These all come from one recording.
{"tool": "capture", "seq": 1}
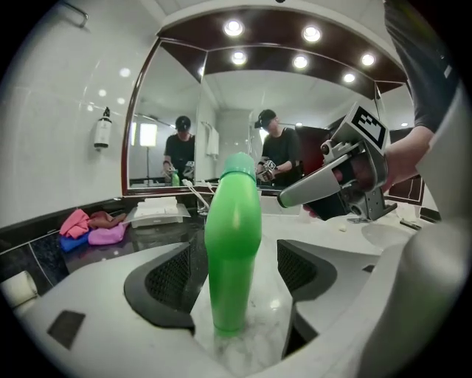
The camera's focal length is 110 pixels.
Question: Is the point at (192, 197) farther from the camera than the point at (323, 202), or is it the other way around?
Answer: point at (192, 197)

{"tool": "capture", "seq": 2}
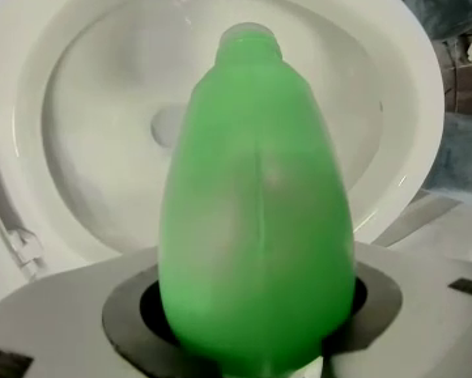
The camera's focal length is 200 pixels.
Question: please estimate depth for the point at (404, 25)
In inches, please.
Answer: 3.7

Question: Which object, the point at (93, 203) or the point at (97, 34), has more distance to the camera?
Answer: point at (93, 203)

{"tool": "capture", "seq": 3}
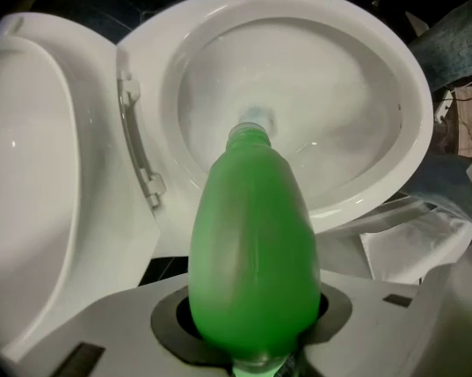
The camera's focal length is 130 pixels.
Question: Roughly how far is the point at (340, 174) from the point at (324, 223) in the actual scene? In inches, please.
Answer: 4.2

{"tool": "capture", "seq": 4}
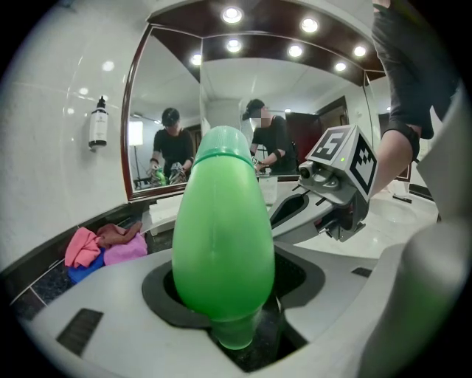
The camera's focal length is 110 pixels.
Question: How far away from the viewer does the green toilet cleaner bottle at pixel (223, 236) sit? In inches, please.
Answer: 2.2

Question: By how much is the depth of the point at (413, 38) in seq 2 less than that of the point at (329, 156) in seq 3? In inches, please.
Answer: 4.6

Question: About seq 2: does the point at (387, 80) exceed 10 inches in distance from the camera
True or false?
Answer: False

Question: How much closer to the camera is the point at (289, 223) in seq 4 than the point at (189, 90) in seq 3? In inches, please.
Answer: 2.5

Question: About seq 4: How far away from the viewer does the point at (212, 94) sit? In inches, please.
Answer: 59.7

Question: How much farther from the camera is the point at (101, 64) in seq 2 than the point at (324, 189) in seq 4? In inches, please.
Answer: 2.7

